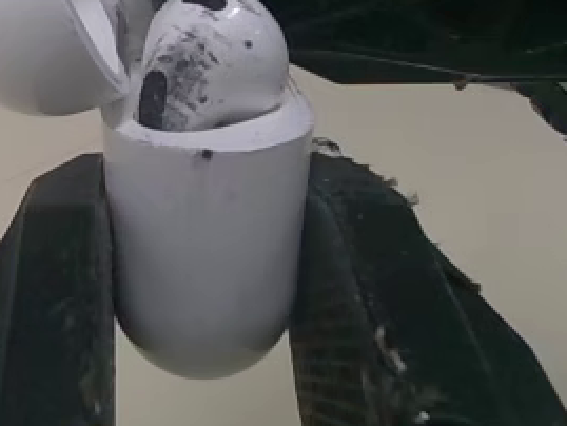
(1) Distance, the surface at x=243, y=39 to the white earbud case seen at x=205, y=249?
A: 1.9 centimeters B: 0.9 centimeters
Solution: A
(2) Depth estimate for the surface at x=243, y=39, please.
A: 11.3 centimeters B: 4.7 centimeters C: 7.3 centimeters
Solution: C
(3) distance from camera to the surface at x=471, y=62?
A: 14.0 centimeters B: 9.7 centimeters C: 6.7 centimeters
Solution: B
